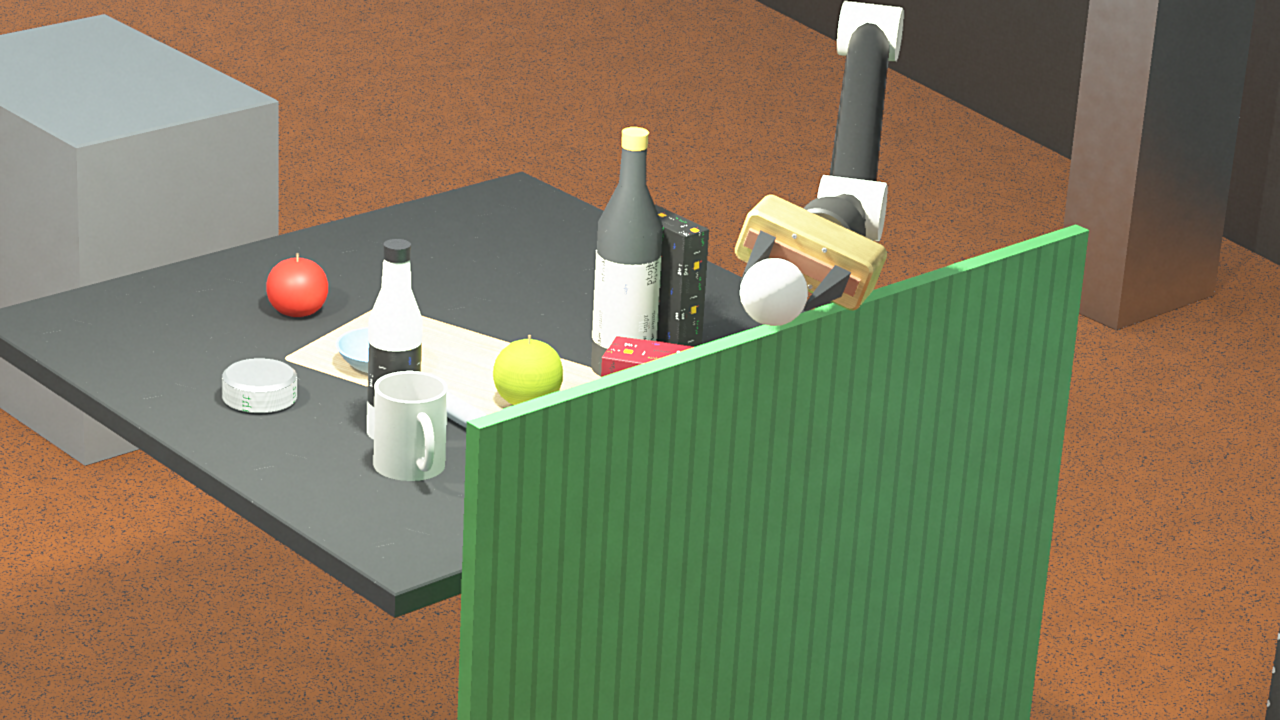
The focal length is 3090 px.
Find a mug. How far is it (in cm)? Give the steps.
Position in the image: (410, 426)
Edge pixels: (410, 372), (410, 480)
Span in pixels = 480 − 372 = 108 px
Physical span ≈ 12.4 cm
Distance = focal length × physical span ÷ span in pixels = 3090 × 12.4 ÷ 108 = 354.8 cm
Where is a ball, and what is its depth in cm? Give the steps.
Position in the image: (774, 292)
Edge pixels: (741, 292), (807, 292)
Span in pixels = 807 − 741 = 66 px
Physical span ≈ 6.5 cm
Distance = focal length × physical span ÷ span in pixels = 3090 × 6.5 ÷ 66 = 304.3 cm
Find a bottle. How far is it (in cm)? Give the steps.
Position in the image: (627, 255)
Edge pixels: (624, 336), (635, 128)
Span in pixels = √((635 − 624)² + (336 − 128)²) = 208 px
Physical span ≈ 25.2 cm
Distance = focal length × physical span ÷ span in pixels = 3090 × 25.2 ÷ 208 = 374.4 cm
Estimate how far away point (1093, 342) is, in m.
5.954
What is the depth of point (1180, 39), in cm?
581.3
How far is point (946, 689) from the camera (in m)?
3.638
